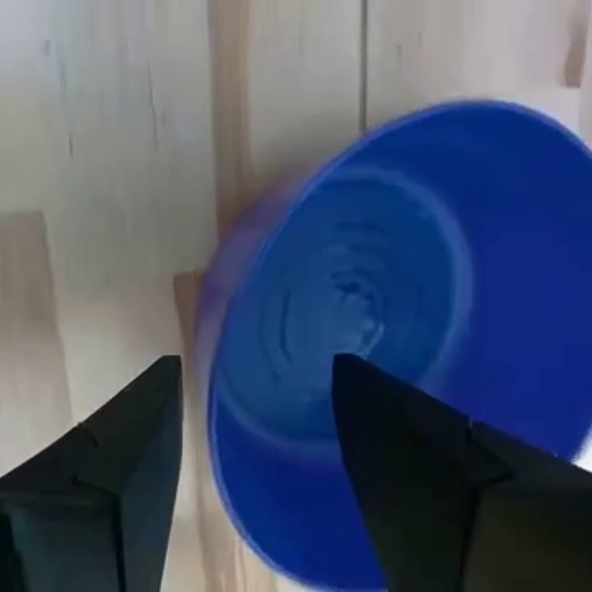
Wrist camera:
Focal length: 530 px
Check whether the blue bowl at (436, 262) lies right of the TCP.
Yes.
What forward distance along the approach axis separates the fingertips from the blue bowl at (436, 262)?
6.3 cm.
